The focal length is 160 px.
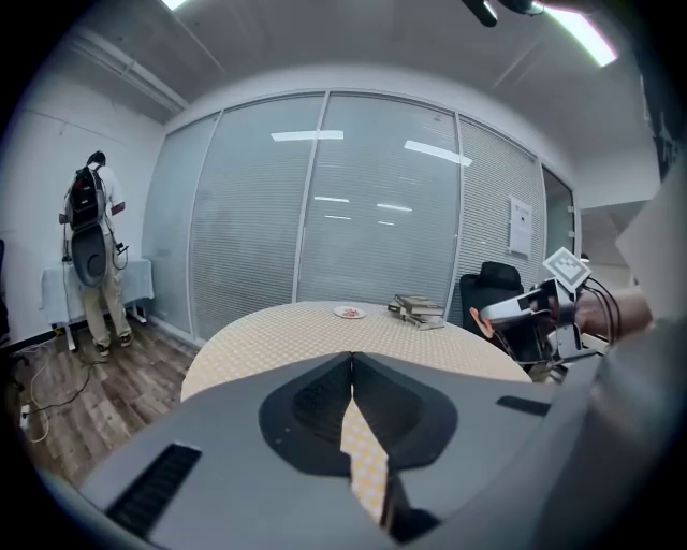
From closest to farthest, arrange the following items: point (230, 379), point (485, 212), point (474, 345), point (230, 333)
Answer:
point (230, 379)
point (230, 333)
point (474, 345)
point (485, 212)

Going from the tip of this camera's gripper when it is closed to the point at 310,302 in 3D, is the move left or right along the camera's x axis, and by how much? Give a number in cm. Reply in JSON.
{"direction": "left", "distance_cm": 19.4}

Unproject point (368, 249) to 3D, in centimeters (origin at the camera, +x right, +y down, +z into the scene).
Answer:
(15.3, -16.3, 104.6)

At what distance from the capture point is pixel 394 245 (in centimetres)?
103.4

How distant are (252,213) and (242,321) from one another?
34.19 inches

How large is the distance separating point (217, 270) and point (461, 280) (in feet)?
6.029

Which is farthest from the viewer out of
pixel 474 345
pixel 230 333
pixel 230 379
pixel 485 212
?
pixel 485 212

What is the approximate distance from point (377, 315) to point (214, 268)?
50.77 inches

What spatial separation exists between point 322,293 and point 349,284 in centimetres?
19.5

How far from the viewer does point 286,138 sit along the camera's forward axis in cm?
97.7

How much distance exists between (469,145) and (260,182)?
5.494ft

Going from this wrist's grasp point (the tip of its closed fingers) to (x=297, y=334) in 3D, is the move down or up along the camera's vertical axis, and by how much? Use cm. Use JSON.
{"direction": "down", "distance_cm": 14.5}

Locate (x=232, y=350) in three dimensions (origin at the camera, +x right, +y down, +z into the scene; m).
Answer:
(-0.295, 0.199, 0.351)

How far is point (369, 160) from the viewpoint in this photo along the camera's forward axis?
3.212ft

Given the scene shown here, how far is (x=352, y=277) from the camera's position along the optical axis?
107.1 centimetres

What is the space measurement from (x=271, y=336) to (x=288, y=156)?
1198mm

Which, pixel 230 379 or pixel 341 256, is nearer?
pixel 230 379

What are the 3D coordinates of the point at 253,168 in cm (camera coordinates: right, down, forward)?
(-69.7, -81.3, 101.0)

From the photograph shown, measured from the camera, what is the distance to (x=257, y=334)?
1.503 feet

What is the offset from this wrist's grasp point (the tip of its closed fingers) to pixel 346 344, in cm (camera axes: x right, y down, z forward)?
(-0.5, 16.6, 37.5)

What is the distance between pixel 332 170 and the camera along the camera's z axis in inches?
39.37

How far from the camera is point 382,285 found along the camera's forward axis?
1065mm

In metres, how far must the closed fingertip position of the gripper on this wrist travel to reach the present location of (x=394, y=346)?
0.452

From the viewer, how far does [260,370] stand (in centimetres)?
31.1

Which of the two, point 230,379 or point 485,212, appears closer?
point 230,379

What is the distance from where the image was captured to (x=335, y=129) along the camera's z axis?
0.960 meters
